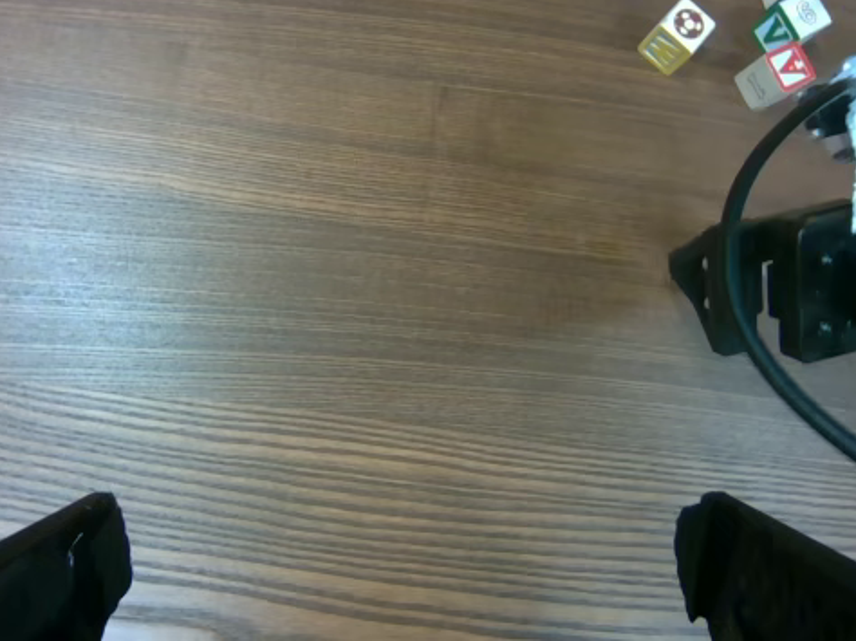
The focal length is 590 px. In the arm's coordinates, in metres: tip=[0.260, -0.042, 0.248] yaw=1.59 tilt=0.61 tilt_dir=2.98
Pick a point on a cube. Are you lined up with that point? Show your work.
Cube: at (779, 73)
Going straight down, the gripper lands at: (354, 435)
Offset right in the image ≈ 0.277 m
Offset up in the image ≈ 0.242 m
Image right, in the arm's axes = (cos(yaw), sin(yaw)) = (cos(1.59), sin(1.59)) = (-0.019, 1.000)
Image up, in the arm's axes = (-sin(yaw), cos(yaw)) = (-1.000, -0.019)
Move = offset right × image right + offset up × image up = 0.277 × (-0.019, 1.000) + 0.242 × (-1.000, -0.019) = (-0.247, 0.272) m
New position = tip + move = (0.260, -0.042) + (-0.247, 0.272) = (0.013, 0.230) m
Distance to move = √((-0.247)² + 0.272²) = 0.367 m
Lined up (within 0.02 m)? 0.367 ≥ 0.02, so no
